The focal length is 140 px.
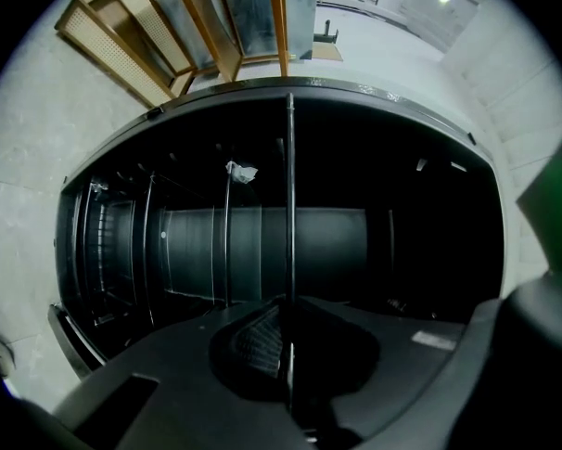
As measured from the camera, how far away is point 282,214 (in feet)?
1.242

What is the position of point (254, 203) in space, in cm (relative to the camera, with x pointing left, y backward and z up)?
(7.0, -36.4, 5.7)

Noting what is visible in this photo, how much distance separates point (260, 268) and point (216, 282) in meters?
0.139

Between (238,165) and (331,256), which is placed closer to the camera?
(238,165)

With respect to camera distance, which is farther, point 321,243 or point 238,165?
point 321,243

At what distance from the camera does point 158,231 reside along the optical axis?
14.49 inches

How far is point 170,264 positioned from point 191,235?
0.138m

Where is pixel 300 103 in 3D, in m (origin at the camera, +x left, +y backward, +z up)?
(-0.016, -0.094, 0.100)

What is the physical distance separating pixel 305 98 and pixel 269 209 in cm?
30.2

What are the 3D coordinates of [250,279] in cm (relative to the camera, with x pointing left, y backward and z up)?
(8.3, -36.5, -15.0)

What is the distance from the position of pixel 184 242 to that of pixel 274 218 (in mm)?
298

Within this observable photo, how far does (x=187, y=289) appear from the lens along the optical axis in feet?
1.226

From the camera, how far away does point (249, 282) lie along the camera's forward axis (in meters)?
0.365

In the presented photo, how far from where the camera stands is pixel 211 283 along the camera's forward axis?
14.54 inches

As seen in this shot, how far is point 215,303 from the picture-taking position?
1.183ft

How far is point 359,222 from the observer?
0.374 metres

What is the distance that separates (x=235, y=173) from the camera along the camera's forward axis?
0.615 ft

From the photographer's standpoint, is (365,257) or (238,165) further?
(365,257)

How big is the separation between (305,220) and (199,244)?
1.043ft

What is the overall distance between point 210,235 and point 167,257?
191 millimetres

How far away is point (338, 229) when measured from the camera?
374mm
